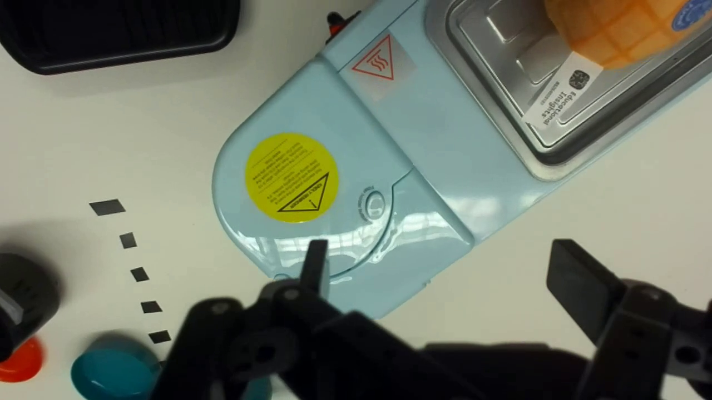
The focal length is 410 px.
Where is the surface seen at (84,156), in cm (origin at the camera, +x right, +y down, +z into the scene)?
(-32.2, -5.3, 47.9)

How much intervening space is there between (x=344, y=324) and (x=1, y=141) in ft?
1.85

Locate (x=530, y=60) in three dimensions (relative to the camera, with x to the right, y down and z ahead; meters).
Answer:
(0.114, -0.093, 0.270)

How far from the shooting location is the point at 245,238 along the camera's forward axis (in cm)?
30.2

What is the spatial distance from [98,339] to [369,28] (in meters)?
0.57

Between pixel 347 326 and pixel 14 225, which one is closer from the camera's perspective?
pixel 347 326

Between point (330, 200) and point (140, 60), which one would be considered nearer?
point (330, 200)

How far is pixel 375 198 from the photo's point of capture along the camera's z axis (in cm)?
29.1

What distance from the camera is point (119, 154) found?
480 mm

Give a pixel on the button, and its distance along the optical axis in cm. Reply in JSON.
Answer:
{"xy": [374, 205], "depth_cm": 29.3}

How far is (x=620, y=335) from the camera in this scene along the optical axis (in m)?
0.09

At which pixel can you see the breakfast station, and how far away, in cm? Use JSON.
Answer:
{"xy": [439, 138], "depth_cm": 28.2}

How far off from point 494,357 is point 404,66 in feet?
0.69

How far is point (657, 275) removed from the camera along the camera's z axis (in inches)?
19.74

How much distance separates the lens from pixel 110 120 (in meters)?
0.47

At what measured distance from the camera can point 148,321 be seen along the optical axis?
0.56 m

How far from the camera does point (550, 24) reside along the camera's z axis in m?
0.26

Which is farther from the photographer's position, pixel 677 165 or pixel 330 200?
pixel 677 165

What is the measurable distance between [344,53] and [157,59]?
0.861 feet
